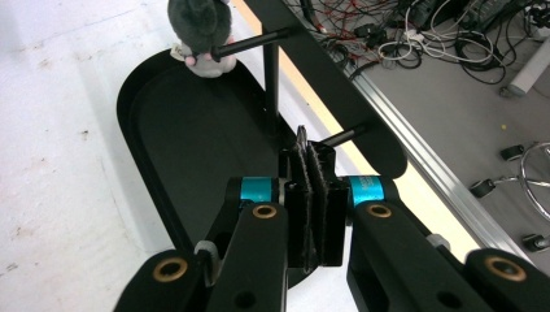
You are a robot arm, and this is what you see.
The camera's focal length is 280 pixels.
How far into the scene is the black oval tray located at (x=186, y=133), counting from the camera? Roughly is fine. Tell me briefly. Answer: Looks like 33 cm.
